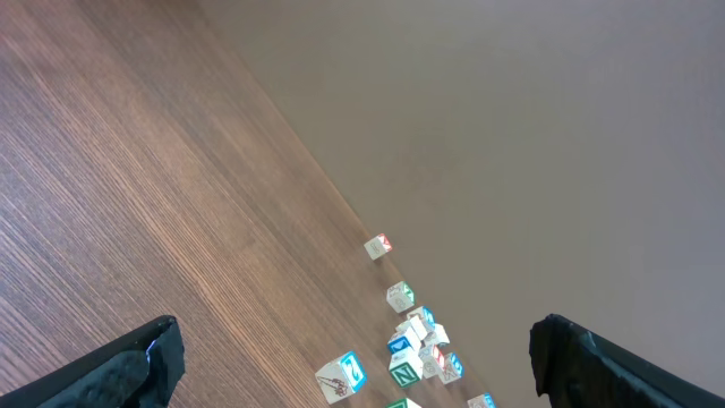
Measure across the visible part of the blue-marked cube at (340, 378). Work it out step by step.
Actual size: about 4.2 cm
Edges: (320, 388), (363, 367)
Size in the image = sqrt((363 - 320)^2 + (388 - 367)^2) = 48 px
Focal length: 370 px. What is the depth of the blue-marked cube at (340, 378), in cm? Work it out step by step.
Distance from the camera = focal length * actual size / size in the image = 370 * 4.2 / 48 = 32.4 cm
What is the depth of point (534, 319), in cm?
62.9
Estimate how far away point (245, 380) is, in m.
0.27
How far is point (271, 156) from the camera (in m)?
0.51
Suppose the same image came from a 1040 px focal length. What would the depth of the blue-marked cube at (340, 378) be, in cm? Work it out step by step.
Distance from the camera = focal length * actual size / size in the image = 1040 * 4.2 / 48 = 91.0 cm
